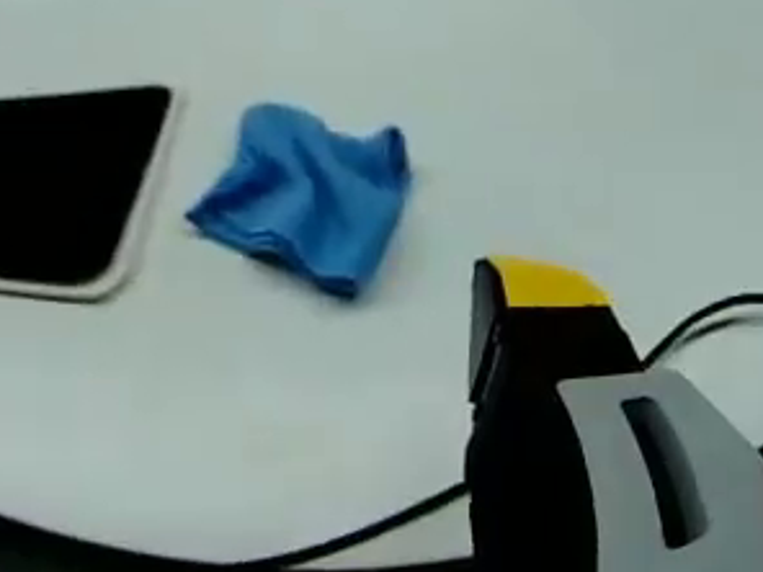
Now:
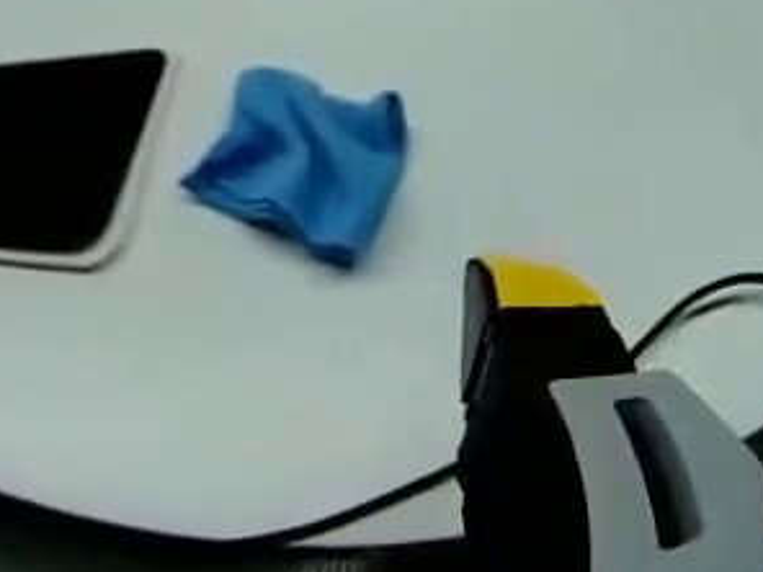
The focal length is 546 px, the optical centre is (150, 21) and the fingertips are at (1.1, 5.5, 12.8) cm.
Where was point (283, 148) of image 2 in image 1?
[287, 182]
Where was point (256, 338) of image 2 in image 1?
[260, 367]
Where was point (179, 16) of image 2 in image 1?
[183, 49]
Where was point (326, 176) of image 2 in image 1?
[329, 209]
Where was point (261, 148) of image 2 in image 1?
[265, 182]
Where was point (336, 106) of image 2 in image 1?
[339, 142]
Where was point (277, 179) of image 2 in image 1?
[280, 212]
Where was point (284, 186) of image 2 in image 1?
[288, 220]
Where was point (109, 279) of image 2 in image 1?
[114, 310]
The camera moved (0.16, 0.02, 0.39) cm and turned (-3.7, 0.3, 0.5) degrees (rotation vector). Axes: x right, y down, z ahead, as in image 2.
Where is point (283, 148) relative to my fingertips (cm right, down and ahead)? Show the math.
Same point in image 1: (287, 182)
Lens distortion: small
With the camera's turn undone = (287, 182) rotated by (3.7, -0.3, -0.5) degrees = (283, 143)
Parallax in y = 143 - 148 = -5 px, too small to triangulate
Depth by eye ≈ 21.5 cm
Right of the camera ≈ 5.4 cm
Down from the camera ≈ 5.2 cm
Offset = (right, down, depth) - fingertips = (5.4, 5.2, 21.5) - (1.1, 5.5, 12.8) = (4.3, -0.3, 8.7) cm
Between the fingers? no
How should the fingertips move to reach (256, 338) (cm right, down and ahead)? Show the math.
Same point in image 1: (260, 367)
Lens distortion: too large to triangulate
Depth by eye ≈ 15.9 cm
Right of the camera ≈ 3.6 cm
Down from the camera ≈ 10.7 cm
Offset = (right, down, depth) - fingertips = (3.6, 10.7, 15.9) - (1.1, 5.5, 12.8) = (2.5, 5.2, 3.1) cm
Between the fingers? no
